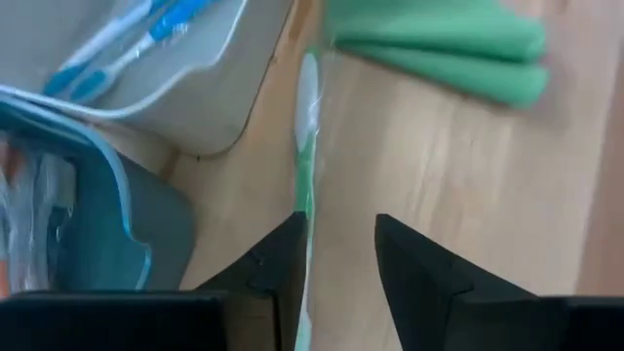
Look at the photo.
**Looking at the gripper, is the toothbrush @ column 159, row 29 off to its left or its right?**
The answer is left.

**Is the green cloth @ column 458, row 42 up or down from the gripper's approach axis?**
The gripper should go up.

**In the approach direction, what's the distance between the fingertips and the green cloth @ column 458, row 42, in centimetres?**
Looks like 9.1cm.

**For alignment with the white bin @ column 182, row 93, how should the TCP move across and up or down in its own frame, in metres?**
Shift 0.059m left and 0.045m up.

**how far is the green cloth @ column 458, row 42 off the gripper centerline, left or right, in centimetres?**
6.9cm right.

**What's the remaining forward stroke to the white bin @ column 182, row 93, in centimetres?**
Something like 2.5cm.

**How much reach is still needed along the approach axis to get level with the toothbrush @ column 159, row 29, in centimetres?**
The toothbrush @ column 159, row 29 is 12.2cm ahead.

